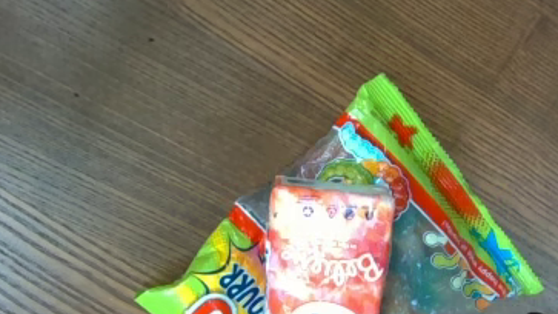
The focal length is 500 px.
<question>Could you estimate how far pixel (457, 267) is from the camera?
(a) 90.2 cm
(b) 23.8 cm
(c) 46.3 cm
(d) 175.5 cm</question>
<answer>b</answer>
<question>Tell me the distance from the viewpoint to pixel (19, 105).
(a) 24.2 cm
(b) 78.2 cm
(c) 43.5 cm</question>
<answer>a</answer>
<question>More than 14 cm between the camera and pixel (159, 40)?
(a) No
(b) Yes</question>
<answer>b</answer>
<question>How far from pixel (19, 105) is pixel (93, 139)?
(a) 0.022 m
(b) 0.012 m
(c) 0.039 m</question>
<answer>c</answer>
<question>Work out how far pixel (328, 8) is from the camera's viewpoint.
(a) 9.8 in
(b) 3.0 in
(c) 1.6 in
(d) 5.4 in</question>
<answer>a</answer>
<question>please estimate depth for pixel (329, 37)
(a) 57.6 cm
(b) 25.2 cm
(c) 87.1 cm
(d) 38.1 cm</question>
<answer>b</answer>
